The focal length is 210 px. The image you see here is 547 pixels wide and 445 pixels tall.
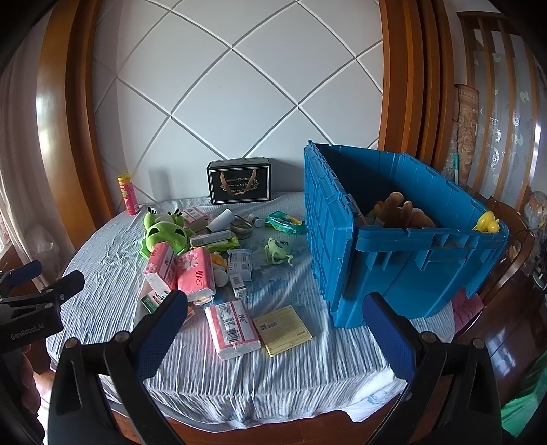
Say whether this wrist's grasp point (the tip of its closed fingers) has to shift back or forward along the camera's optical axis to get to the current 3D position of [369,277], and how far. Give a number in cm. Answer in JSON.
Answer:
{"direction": "forward", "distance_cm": 17.0}

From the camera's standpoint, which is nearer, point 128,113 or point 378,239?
point 378,239

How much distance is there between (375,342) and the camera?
38.0cm

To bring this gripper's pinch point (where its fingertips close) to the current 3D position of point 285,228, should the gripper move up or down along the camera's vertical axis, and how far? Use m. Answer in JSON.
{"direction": "up", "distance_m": 0.046}

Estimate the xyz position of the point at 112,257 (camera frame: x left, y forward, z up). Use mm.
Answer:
(595, 609, -95)

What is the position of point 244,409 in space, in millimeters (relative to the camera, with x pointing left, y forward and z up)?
(60, 323, -374)

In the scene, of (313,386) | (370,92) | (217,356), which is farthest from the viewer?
(370,92)

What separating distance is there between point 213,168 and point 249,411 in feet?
2.794

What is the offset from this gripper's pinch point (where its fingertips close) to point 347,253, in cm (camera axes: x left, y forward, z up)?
(-9.2, 12.2, 1.0)

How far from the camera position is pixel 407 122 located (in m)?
0.777

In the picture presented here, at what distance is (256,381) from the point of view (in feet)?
1.072

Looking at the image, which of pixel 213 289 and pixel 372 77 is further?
pixel 372 77

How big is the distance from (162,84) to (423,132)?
1310 millimetres

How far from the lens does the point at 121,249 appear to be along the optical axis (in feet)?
2.139

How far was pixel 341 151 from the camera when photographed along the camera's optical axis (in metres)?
0.696

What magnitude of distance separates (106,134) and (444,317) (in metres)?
1.547

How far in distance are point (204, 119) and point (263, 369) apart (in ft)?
3.116

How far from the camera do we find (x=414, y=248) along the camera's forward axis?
0.243 meters

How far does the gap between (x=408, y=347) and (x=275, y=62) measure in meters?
1.019

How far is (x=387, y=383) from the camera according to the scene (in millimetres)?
341

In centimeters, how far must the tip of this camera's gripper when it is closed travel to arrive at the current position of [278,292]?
40.7

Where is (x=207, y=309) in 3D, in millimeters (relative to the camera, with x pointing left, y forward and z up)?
(141, 416, -167)

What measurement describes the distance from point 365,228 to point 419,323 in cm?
38.5

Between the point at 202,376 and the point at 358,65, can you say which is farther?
the point at 358,65

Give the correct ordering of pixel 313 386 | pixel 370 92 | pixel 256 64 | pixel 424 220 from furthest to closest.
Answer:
1. pixel 370 92
2. pixel 256 64
3. pixel 424 220
4. pixel 313 386

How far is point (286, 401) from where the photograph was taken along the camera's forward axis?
1.088 ft

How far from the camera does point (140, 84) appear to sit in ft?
2.129
